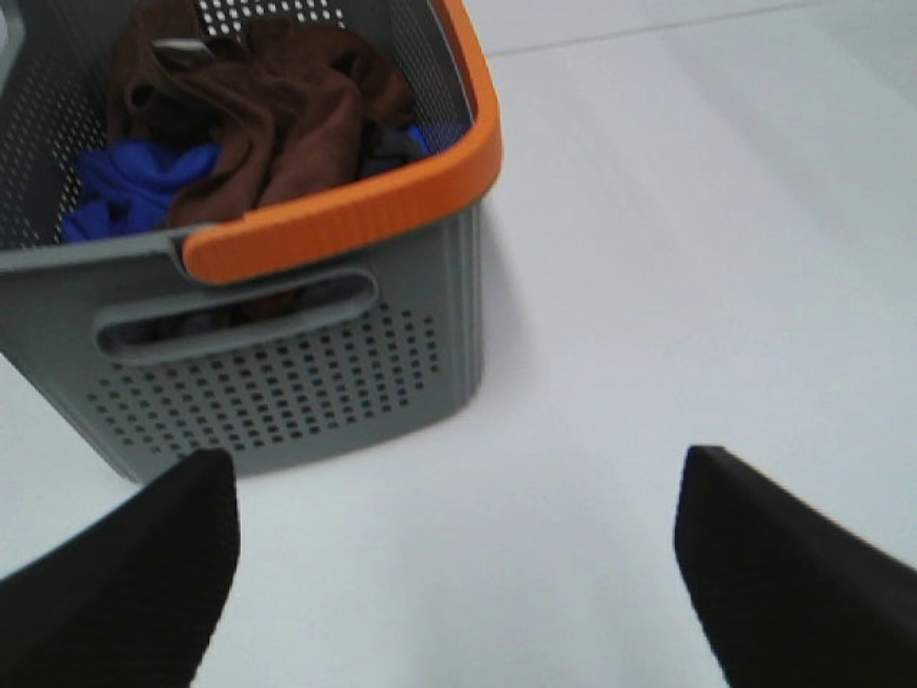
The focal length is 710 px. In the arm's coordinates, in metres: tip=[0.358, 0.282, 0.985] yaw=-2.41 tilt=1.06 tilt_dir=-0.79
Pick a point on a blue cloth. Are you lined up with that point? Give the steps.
Blue cloth: at (131, 188)
Where the gripper would land if it went straight down: below the picture
Gap right in the picture ≈ -0.220 m
Gap up in the picture ≈ 0.300 m
Picture right, in the arm's axes = (cos(yaw), sin(yaw)) = (cos(-2.41), sin(-2.41)) = (-0.744, -0.668)
Picture up, in the arm's axes = (-sin(yaw), cos(yaw)) = (0.668, -0.744)
Move = gap right * picture right + gap up * picture up = -0.220 * (-0.744, -0.668) + 0.300 * (0.668, -0.744) = (0.364, -0.076) m
New position = tip + move = (0.358, 0.282) + (0.364, -0.076) = (0.722, 0.206) m
Distance to move = sqrt(0.364^2 + (-0.076)^2) = 0.372 m
Lined up (within 0.02 m)? 0.372 >= 0.02, so no
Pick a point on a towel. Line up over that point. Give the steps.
Towel: at (274, 116)
Where the gripper would land if it went straight down: below the picture
Gap right in the picture ≈ -0.131 m
Gap up in the picture ≈ 0.349 m
Picture right, in the arm's axes = (cos(yaw), sin(yaw)) = (cos(-2.41), sin(-2.41)) = (-0.744, -0.668)
Picture up, in the arm's axes = (-sin(yaw), cos(yaw)) = (0.668, -0.744)
Move = gap right * picture right + gap up * picture up = -0.131 * (-0.744, -0.668) + 0.349 * (0.668, -0.744) = (0.331, -0.172) m
New position = tip + move = (0.358, 0.282) + (0.331, -0.172) = (0.689, 0.110) m
Distance to move = sqrt(0.331^2 + (-0.172)^2) = 0.373 m
Already lined up (within 0.02 m)? 0.373 >= 0.02, so no
